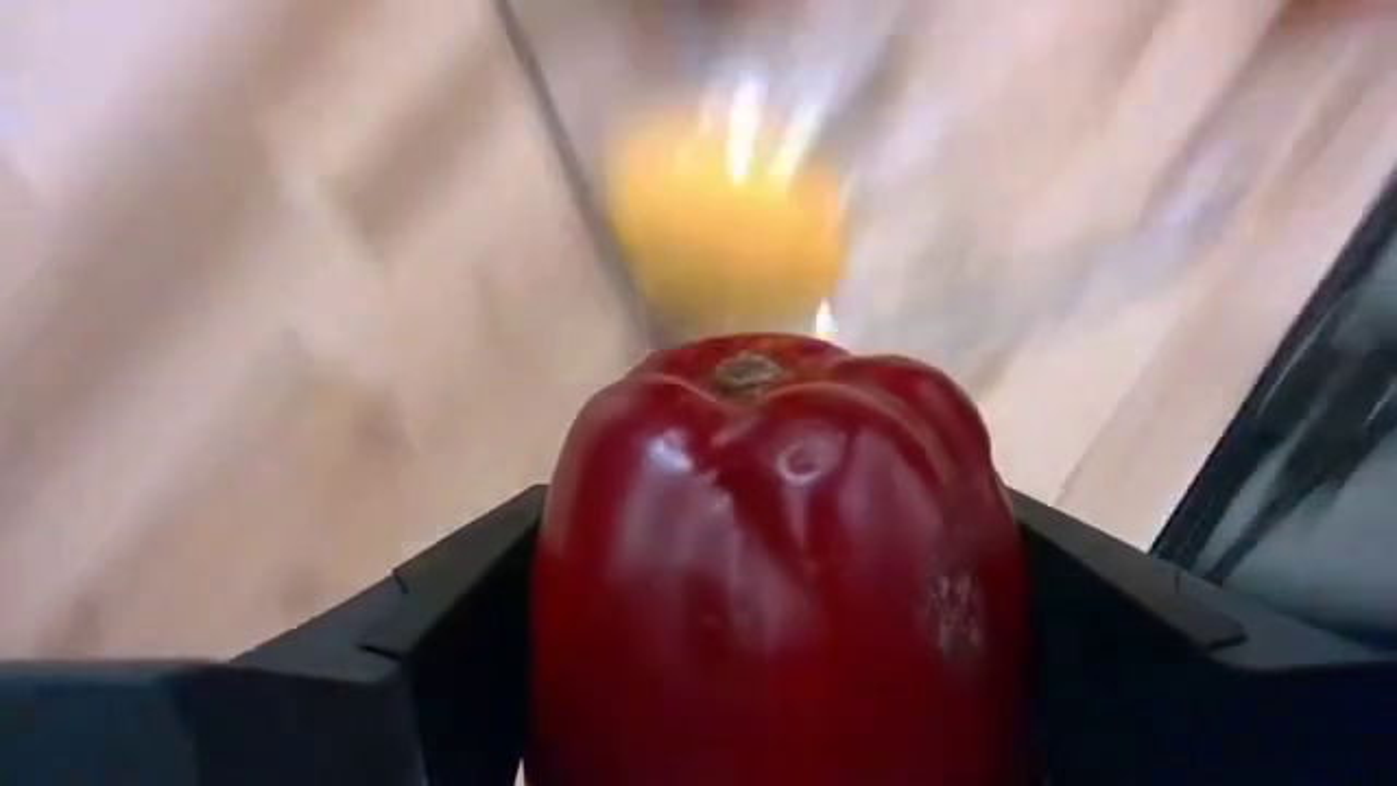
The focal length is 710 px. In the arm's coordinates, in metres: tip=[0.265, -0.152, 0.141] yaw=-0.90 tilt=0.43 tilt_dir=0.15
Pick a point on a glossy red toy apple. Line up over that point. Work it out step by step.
Glossy red toy apple: at (778, 573)
Where the gripper would land: (768, 522)
Error right in the image ≈ -0.012 m
Error up in the image ≈ 0.001 m
Image right, in the arm's axes = (cos(yaw), sin(yaw)) = (cos(-0.90), sin(-0.90)) = (0.622, -0.783)
Image up, in the arm's axes = (-sin(yaw), cos(yaw)) = (0.783, 0.622)
Move = error right · image right + error up · image up = -0.012 · (0.622, -0.783) + 0.001 · (0.783, 0.622) = (-0.007, 0.010) m
New position = tip + move = (0.265, -0.152) + (-0.007, 0.010) = (0.258, -0.142) m
Length of the move = √((-0.007)² + 0.010²) = 0.012 m
Already lined up (within 0.02 m)? 0.012 < 0.02, so yes
